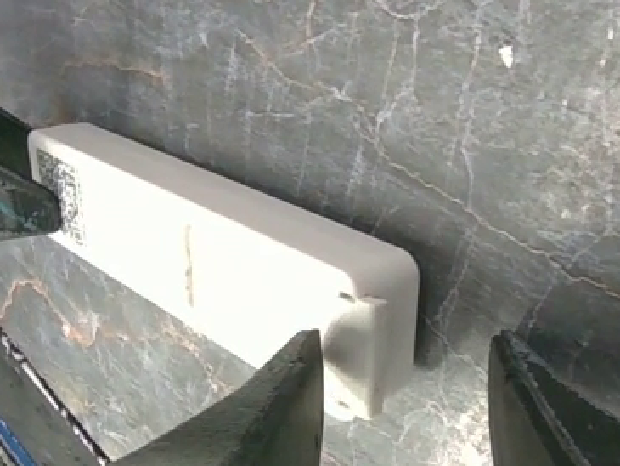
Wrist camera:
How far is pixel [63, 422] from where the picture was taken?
340 millimetres

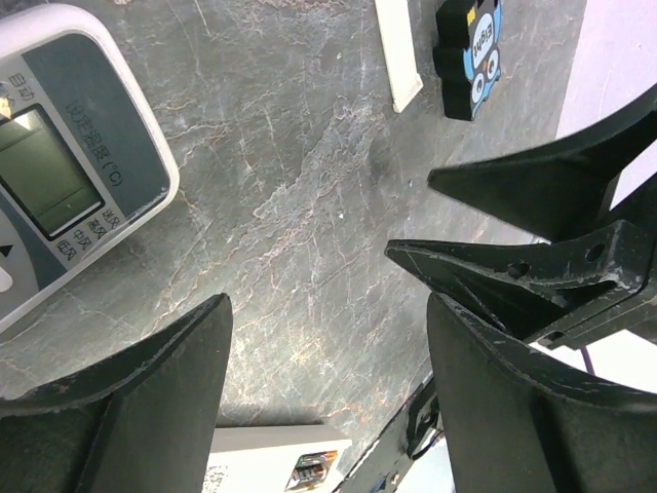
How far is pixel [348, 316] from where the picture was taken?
266 millimetres

